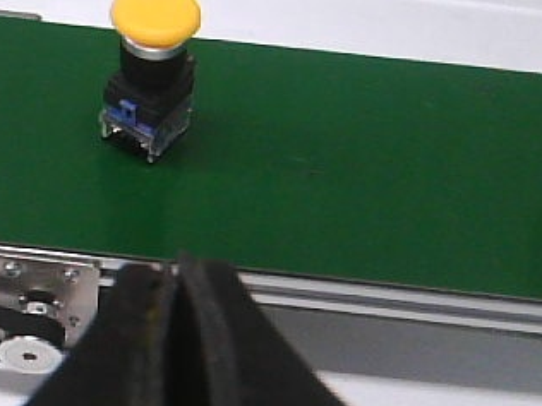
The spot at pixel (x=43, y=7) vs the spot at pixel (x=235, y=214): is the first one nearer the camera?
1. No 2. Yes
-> 1. No
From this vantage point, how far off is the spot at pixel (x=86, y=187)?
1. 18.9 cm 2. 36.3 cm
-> 2. 36.3 cm
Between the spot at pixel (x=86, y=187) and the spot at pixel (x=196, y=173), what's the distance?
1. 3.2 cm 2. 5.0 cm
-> 2. 5.0 cm
